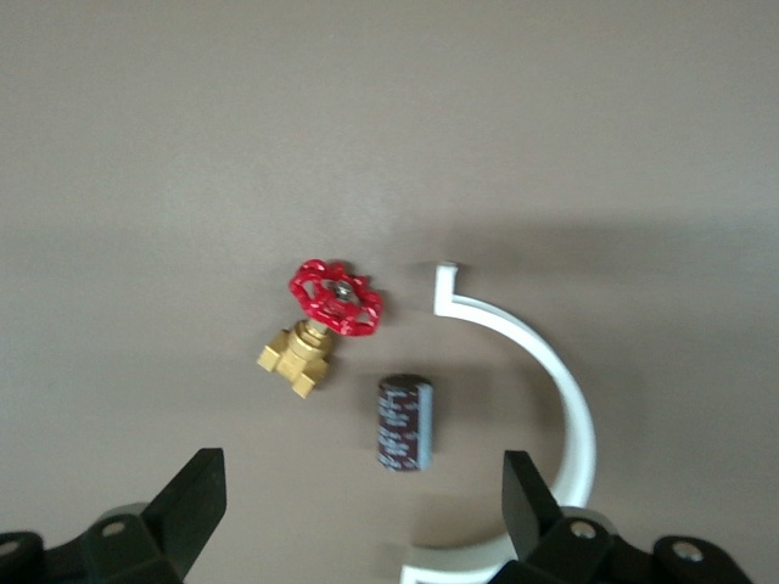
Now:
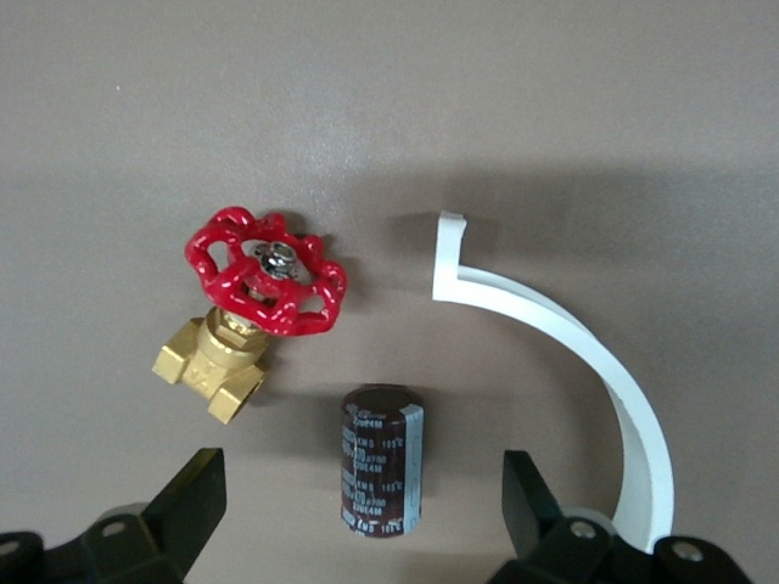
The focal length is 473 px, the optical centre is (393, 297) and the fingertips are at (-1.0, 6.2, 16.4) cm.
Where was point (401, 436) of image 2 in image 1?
[417, 402]
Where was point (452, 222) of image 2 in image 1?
[447, 267]
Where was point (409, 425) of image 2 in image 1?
[422, 396]
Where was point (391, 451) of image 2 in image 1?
[411, 412]
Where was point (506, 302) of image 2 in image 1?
[484, 317]
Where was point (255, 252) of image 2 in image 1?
[328, 286]
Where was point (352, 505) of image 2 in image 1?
[385, 449]
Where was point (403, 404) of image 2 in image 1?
[418, 382]
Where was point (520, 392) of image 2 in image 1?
[495, 377]
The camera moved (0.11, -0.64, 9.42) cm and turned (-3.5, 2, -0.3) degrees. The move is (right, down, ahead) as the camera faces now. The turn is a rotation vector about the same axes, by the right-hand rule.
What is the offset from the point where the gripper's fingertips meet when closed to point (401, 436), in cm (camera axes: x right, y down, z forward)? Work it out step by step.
In image 1: (417, 402)
Lens distortion: small
With the camera's turn undone = (417, 402) rotated by (3.5, -2, 0.3) degrees = (400, 372)
Shift in y = 372 − 436 = -64 px
Pixels from centre = 372 − 297 = 75 px
Depth = (focal length × move down − pixels from centre × move ahead) ÷ shift = (473 × (-0.64) − 75 × 9.42) ÷ (-64) = (-302.72 − 706.5) ÷ (-64) = -1009.22 ÷ (-64) = 15.8 cm
Right of the camera = (x − centre x) × depth ÷ focal length = (401 − 393) × 15.8 ÷ 473 = 0.3 cm
Down from the camera = (y − centre y) × depth ÷ focal length = (436 − 297) × 15.8 ÷ 473 = 4.6 cm
From the fingertips = (right, down, depth) − fingertips = (0.3, 4.6, 15.8) − (-1.0, 6.2, 16.4) = (1.3, -1.6, -0.6) cm
Would the fingertips close on that exact spot? maybe
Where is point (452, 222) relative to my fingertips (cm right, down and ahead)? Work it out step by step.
In image 1: (447, 267)
Lens distortion: small
With the camera's turn undone = (447, 267) rotated by (3.5, -2, 0.3) degrees = (431, 238)
Shift in x = 431 − 452 = -21 px
Pixels from centre = 431 − 393 = 38 px
Depth = (focal length × move right − pixels from centre × move ahead) ÷ shift = (473 × 0.11 − 38 × 9.42) ÷ (-21) = (52.03 − 357.96) ÷ (-21) = -305.93 ÷ (-21) = 14.6 cm
Right of the camera = (x − centre x) × depth ÷ focal length = (452 − 393) × 14.6 ÷ 473 = 1.8 cm
Down from the camera = (y − centre y) × depth ÷ focal length = (222 − 297) × 14.6 ÷ 473 = -2.3 cm
From the fingertips = (right, down, depth) − fingertips = (1.8, -2.3, 14.6) − (-1.0, 6.2, 16.4) = (2.8, -8.5, -1.8) cm
Would the fingertips close on that exact spot? no
